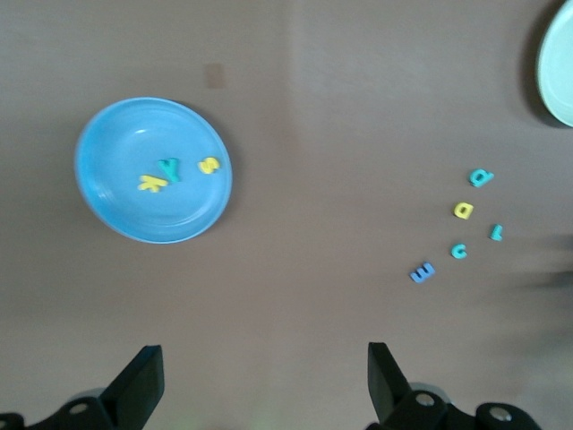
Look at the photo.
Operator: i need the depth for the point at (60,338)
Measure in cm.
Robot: 56.2
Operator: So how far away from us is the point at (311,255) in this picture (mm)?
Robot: 553
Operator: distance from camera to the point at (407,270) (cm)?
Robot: 58.0
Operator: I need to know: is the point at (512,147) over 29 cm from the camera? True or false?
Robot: true
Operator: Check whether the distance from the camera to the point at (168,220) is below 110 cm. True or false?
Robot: true
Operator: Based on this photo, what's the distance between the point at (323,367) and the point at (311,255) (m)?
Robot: 0.233
